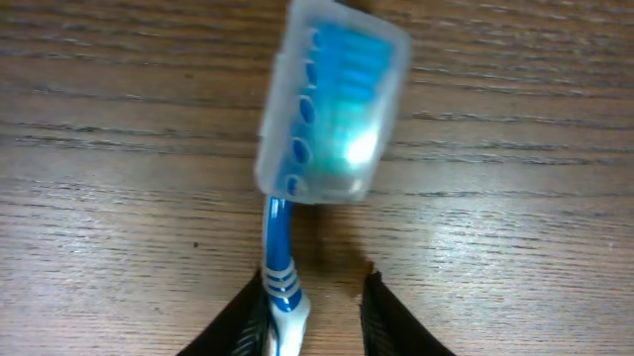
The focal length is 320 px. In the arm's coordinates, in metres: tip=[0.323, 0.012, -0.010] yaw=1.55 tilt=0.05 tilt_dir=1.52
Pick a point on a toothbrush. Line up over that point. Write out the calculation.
Toothbrush: pixel (279, 259)
Where the gripper would land: (313, 286)
Gap right in the picture ~ -0.009 m
Gap up in the picture ~ 0.017 m
Picture right, in the arm's axes = (cos(yaw), sin(yaw)) = (cos(1.55), sin(1.55)) = (0.021, 1.000)
Picture up, in the arm's axes = (-sin(yaw), cos(yaw)) = (-1.000, 0.021)
Move = gap right * picture right + gap up * picture up = -0.009 * (0.021, 1.000) + 0.017 * (-1.000, 0.021) = (-0.017, -0.009) m
Target = tip + move = (0.323, 0.012) + (-0.017, -0.009) = (0.306, 0.003) m
Length of the move = sqrt((-0.017)**2 + (-0.009)**2) = 0.019 m
Lined up before moving (within 0.02 m)? 0.019 < 0.02, so yes
